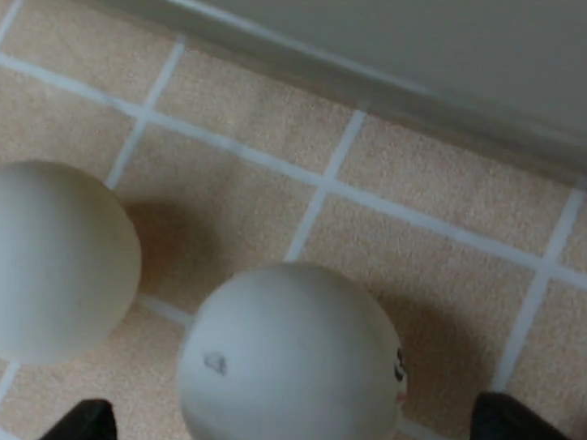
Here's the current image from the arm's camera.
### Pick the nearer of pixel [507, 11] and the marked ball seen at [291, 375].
pixel [507, 11]

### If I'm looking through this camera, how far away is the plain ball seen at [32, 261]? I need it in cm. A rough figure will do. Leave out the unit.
13

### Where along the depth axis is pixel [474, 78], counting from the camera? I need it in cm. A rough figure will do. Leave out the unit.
7

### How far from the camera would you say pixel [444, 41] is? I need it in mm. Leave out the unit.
67

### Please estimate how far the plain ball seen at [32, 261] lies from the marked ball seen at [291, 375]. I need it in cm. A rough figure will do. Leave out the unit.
5

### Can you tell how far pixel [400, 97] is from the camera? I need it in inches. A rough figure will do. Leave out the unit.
3

